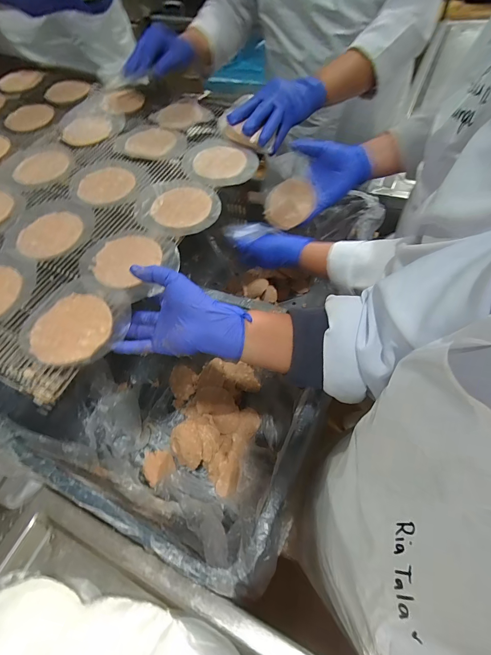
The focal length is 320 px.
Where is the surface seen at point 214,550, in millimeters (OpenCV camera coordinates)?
(-39, 275, 392)

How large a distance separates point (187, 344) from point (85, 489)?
0.892 ft

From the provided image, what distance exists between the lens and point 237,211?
0.850 m

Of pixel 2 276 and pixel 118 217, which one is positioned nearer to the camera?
pixel 2 276

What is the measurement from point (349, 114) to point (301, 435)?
2.509 ft

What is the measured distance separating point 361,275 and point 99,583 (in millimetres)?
516

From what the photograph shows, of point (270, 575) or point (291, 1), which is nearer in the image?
point (270, 575)

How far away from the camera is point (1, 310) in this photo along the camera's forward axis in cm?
37.7

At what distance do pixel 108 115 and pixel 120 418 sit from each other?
1.969ft

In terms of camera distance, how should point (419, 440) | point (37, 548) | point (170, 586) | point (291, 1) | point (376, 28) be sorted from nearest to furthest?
point (419, 440) → point (170, 586) → point (37, 548) → point (376, 28) → point (291, 1)

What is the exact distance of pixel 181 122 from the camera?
1.895 feet

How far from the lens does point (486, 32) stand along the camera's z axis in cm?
32.6

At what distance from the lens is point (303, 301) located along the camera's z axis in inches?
33.70

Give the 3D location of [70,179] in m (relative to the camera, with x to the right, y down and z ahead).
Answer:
(-0.287, -0.243, 0.522)

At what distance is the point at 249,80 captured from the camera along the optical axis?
1.539m

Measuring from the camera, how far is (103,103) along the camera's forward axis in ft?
2.007

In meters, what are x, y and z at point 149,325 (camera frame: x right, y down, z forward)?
(-0.119, -0.002, 0.393)

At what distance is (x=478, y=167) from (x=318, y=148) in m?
0.293

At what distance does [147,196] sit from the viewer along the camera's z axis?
46.6 centimetres

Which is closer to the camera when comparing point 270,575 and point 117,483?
point 270,575

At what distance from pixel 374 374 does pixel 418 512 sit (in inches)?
5.34

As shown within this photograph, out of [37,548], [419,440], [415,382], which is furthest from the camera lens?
[37,548]

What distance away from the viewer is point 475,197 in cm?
28.6
